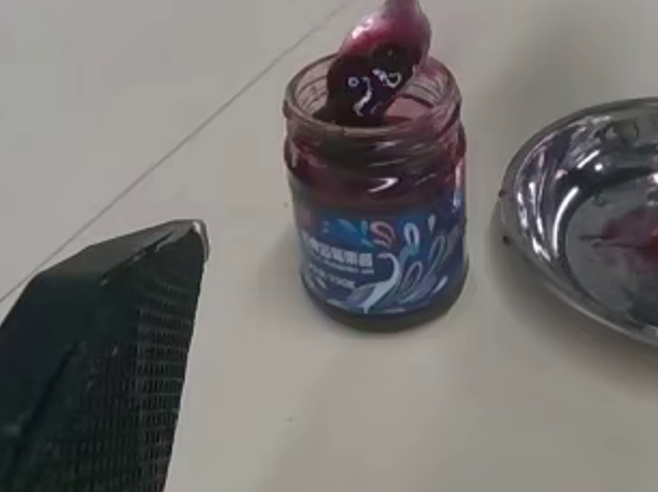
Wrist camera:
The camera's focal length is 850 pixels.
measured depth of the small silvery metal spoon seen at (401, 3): 10.0 inches.
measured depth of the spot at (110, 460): 3.0 inches.
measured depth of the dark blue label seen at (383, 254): 10.1 inches.
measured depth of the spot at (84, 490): 2.8 inches.
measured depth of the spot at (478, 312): 11.3 inches.
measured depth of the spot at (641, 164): 12.8 inches.
